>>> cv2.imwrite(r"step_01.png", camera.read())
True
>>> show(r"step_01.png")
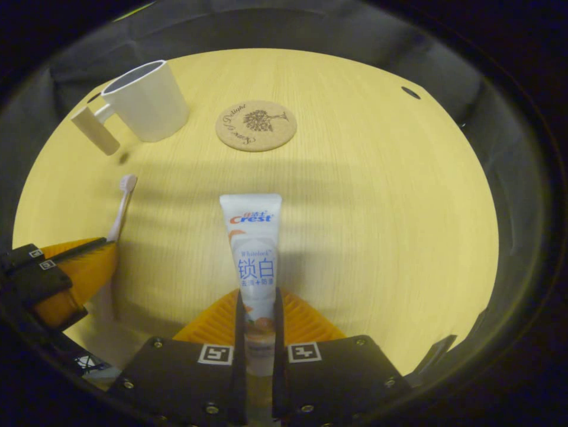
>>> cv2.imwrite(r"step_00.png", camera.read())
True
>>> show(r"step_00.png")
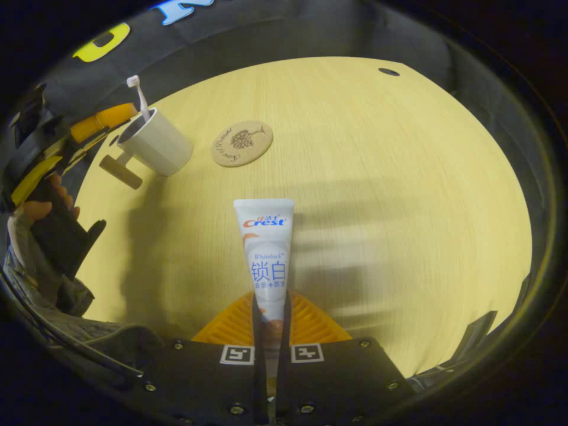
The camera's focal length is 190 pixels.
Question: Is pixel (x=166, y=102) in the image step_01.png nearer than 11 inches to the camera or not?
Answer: yes

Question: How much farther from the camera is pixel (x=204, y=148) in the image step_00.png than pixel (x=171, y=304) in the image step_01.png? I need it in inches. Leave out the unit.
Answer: 4.5

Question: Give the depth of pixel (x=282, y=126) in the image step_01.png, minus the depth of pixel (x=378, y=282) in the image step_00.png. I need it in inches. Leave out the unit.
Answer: 1.5

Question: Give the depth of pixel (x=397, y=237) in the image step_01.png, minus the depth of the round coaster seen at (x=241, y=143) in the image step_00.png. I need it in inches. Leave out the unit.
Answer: -2.4

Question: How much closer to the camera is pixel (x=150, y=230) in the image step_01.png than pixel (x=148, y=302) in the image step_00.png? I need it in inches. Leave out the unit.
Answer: 1.0

